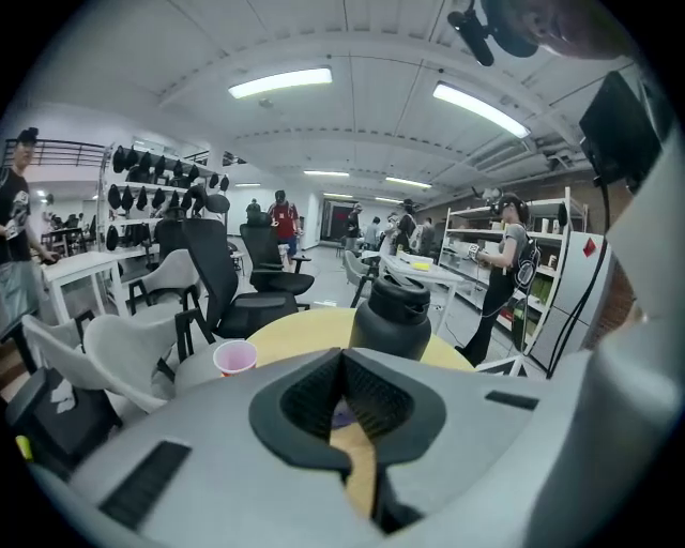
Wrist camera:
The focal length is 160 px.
- Next: depth of the point at x=252, y=189 minus depth of the point at x=424, y=316. (Unit: centimeters) Roughly is fine.
- 434 cm
- Tell me the distance from the viewpoint to the point at x=329, y=290. (Unit: centimeters) Roughly is fine.
- 271 cm
- quick q: the point at x=450, y=214 under 850 cm from the cam?
- yes
- Quick one: depth of the point at x=365, y=139, in centimeters? Roughly is fine.
- 255 cm
